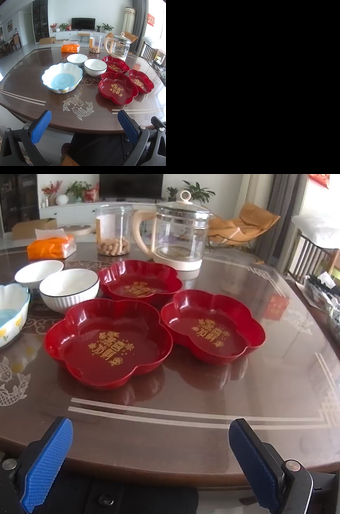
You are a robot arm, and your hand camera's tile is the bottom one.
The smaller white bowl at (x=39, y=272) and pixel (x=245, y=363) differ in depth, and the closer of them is pixel (x=245, y=363).
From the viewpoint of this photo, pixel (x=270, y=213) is 1751 mm away.
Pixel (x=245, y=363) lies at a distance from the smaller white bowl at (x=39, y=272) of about 473 mm.
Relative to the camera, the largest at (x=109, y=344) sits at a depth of 322 mm.
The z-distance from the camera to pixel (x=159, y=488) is 211 mm.
